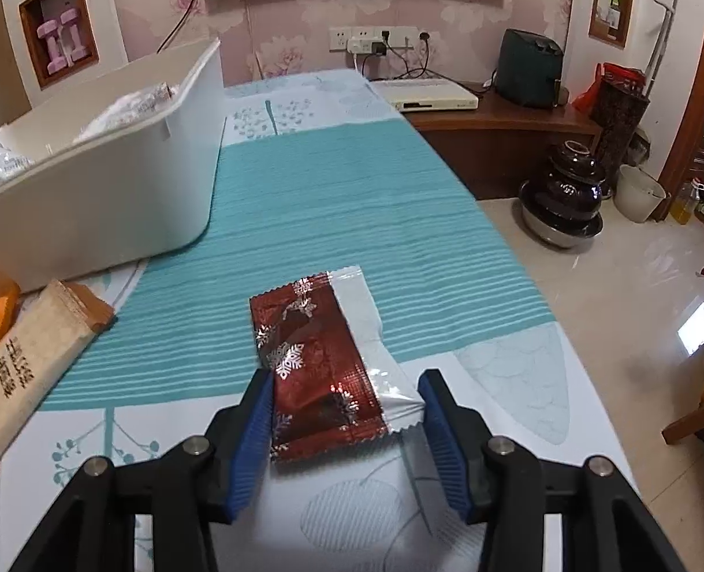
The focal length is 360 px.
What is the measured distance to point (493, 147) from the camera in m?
1.071

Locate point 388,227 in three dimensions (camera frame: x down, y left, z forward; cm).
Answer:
(-3.3, -2.1, 19.8)

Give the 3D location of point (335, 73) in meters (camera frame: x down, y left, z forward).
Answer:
(-0.282, 0.021, 0.406)

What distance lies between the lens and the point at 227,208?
21.8cm

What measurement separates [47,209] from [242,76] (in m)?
1.219

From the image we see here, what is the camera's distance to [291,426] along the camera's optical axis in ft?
0.333

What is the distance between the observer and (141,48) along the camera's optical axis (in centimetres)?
88.1

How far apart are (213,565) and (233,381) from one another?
0.333ft

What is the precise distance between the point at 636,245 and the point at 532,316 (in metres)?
1.518

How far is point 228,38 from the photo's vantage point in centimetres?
95.9

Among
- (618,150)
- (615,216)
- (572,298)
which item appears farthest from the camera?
(615,216)

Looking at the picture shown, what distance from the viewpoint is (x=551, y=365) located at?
136 millimetres

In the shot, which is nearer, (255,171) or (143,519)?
(143,519)

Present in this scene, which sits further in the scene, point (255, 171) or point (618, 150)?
point (618, 150)

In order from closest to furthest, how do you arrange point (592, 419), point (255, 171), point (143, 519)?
1. point (143, 519)
2. point (592, 419)
3. point (255, 171)

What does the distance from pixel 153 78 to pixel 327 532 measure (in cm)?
40.5

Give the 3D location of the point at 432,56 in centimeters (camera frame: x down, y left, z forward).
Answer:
(-89.7, -32.0, 114.9)

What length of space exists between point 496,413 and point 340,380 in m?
0.066

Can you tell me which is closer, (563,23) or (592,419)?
(592,419)

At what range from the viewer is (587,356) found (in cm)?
85.6

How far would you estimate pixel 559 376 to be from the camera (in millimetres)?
132

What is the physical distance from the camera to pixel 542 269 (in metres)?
1.065

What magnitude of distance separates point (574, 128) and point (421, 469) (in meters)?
1.405
